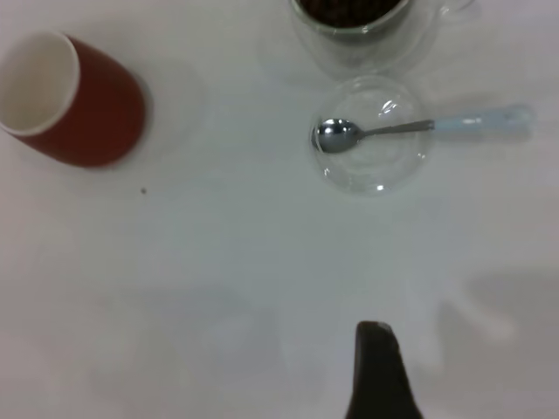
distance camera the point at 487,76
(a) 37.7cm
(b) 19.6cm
a
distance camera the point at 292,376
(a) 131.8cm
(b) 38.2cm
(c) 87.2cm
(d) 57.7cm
b
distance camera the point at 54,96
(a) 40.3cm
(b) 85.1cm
a
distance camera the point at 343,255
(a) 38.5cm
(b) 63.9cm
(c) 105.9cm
a
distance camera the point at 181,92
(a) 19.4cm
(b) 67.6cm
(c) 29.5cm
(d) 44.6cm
d
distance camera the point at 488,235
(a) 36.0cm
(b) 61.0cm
a
